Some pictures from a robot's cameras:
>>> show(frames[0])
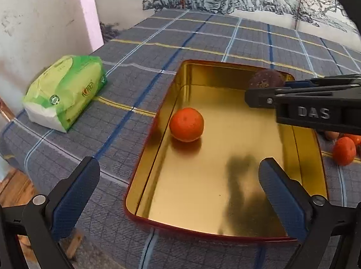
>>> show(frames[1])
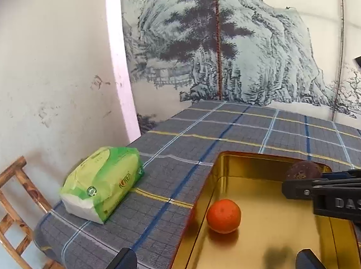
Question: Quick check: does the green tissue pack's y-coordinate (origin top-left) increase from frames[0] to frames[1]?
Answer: Yes

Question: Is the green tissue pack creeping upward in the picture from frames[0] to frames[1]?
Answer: No

